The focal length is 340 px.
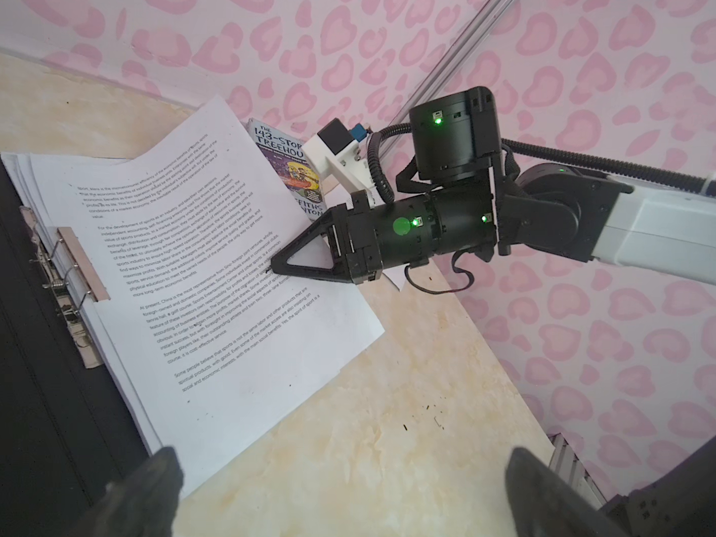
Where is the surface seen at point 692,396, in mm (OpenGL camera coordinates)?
(562, -202, -601)

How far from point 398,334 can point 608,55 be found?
0.608m

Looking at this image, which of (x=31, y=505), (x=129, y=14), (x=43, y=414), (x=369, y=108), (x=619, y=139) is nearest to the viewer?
(x=31, y=505)

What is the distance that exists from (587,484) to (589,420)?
0.356 feet

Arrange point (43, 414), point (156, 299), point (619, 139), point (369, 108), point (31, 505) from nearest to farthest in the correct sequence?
point (31, 505) → point (43, 414) → point (156, 299) → point (619, 139) → point (369, 108)

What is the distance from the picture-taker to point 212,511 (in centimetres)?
24.2

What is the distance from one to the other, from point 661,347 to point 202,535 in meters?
0.749

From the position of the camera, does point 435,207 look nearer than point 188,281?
Yes

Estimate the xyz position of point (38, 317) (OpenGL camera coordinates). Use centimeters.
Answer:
(-23.3, -3.3, -23.4)

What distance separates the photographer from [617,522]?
0.376 m

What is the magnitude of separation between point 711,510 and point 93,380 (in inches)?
20.19

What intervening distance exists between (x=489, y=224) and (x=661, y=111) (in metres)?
0.542

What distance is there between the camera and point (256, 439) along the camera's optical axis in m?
0.290

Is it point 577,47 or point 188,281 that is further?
point 577,47

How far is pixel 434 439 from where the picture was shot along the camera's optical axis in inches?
17.68

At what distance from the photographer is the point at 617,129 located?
2.102ft

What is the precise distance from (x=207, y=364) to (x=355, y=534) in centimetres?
19.7

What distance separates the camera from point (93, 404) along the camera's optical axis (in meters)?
0.228

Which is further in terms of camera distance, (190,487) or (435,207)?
(435,207)

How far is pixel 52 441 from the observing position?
0.204 m

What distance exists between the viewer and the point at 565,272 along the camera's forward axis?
70.0cm

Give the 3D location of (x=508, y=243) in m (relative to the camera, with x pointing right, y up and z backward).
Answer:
(0.119, 0.019, -0.277)

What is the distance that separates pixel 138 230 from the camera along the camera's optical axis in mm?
328
